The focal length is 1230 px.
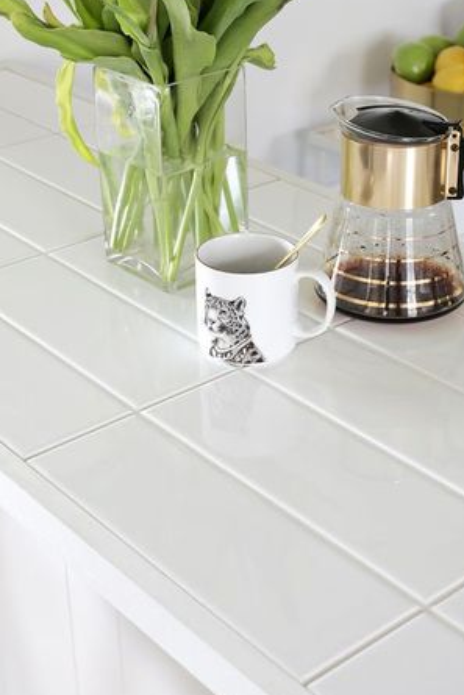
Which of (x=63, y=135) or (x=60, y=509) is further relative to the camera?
(x=63, y=135)

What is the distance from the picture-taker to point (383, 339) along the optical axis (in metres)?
1.12

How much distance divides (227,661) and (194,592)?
7 cm

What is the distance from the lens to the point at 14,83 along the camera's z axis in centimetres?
187

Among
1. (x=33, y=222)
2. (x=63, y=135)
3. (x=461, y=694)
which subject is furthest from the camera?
(x=63, y=135)

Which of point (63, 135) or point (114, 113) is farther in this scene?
point (63, 135)

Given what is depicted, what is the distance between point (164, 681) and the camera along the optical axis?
114 cm

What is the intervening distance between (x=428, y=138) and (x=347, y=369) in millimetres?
211

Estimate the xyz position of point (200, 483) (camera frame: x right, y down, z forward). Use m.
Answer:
(-0.02, 0.10, 0.92)

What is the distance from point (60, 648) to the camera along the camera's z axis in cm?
135

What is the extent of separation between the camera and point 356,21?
244 cm

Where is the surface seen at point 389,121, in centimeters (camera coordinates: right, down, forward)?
(14, -20, 109)

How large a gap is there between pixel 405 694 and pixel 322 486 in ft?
0.69

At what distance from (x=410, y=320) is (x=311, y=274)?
4.7 inches

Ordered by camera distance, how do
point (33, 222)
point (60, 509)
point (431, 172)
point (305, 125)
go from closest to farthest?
point (60, 509)
point (431, 172)
point (33, 222)
point (305, 125)

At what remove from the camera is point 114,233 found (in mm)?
1239

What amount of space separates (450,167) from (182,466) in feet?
1.19

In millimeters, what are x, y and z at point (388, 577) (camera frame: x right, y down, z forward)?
(102, 150, 819)

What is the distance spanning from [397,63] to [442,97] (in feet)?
0.43

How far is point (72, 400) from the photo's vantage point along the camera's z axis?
3.37ft

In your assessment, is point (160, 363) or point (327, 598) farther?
point (160, 363)

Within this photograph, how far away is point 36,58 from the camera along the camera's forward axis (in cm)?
205

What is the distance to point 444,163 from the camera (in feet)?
3.51
